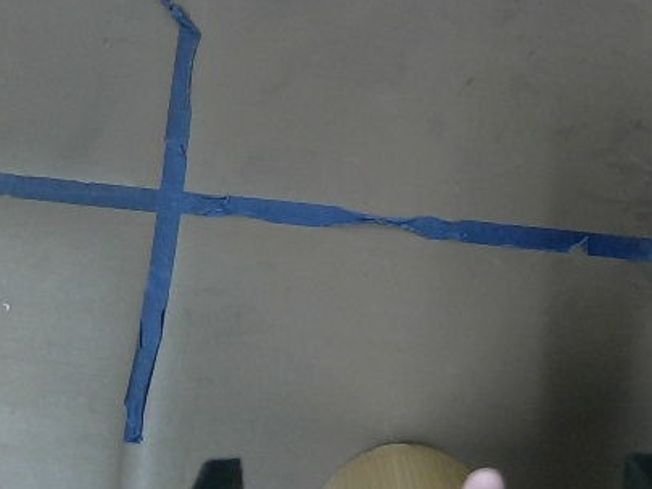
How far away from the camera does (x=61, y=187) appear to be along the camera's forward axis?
0.328 metres

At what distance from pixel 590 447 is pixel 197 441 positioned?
0.164 metres

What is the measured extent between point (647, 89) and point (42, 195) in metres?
0.268

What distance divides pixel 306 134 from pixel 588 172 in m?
0.124

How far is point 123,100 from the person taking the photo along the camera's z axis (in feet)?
1.079

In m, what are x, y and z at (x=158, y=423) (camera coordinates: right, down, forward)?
(-0.069, 0.075, 0.319)

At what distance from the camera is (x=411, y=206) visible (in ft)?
1.049

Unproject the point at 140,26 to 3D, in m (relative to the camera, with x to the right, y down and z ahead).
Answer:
(-0.081, -0.096, 0.331)

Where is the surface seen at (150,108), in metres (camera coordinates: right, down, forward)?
(-0.076, -0.059, 0.328)

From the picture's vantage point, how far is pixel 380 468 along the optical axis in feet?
0.917

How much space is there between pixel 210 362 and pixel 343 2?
167mm

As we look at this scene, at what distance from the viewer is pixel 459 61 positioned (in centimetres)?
32.3

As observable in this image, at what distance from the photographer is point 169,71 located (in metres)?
0.329

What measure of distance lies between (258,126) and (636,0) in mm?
178

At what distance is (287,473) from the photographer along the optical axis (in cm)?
31.6

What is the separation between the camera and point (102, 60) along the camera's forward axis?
33.0cm

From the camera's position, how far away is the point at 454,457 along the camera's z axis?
0.312 metres

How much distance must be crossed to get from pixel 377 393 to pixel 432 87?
13.4cm
